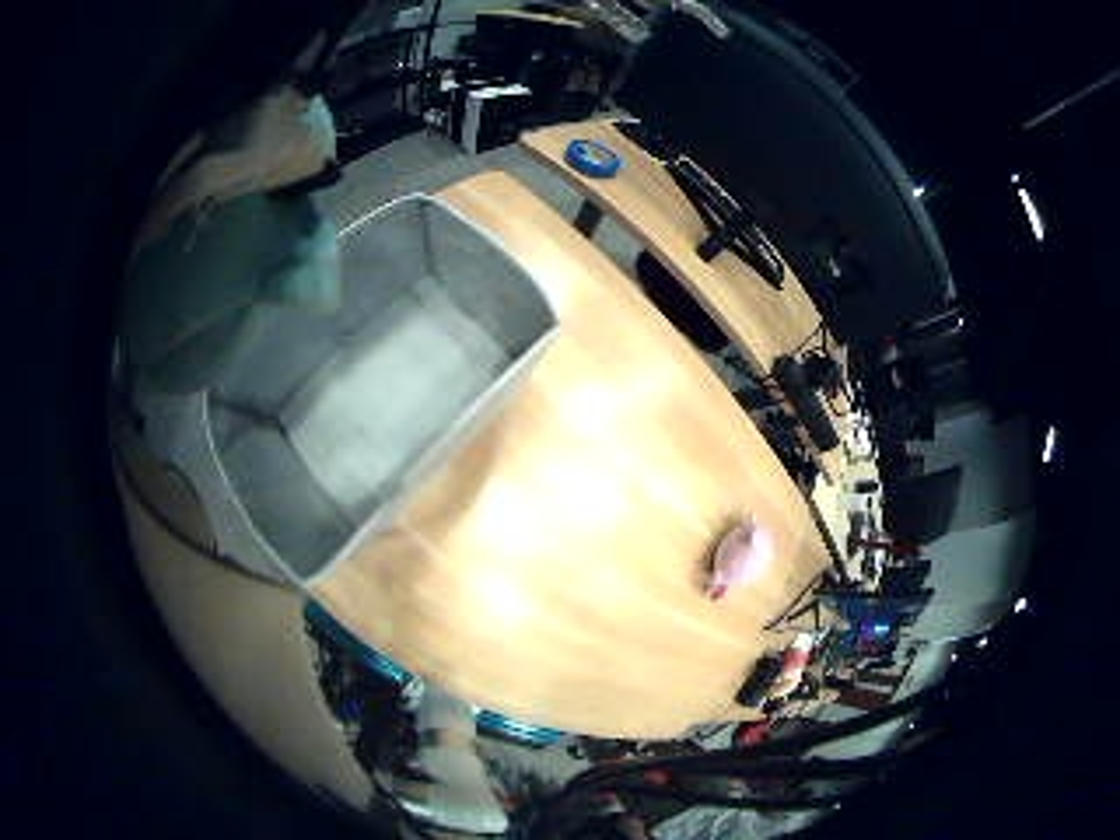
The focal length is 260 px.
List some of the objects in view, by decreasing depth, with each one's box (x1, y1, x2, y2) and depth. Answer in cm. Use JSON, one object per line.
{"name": "black metal stand", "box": [665, 158, 784, 290], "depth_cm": 41.7}
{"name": "blue tape roll", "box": [564, 140, 623, 178], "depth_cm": 41.6}
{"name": "pink object", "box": [707, 518, 774, 598], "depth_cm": 35.9}

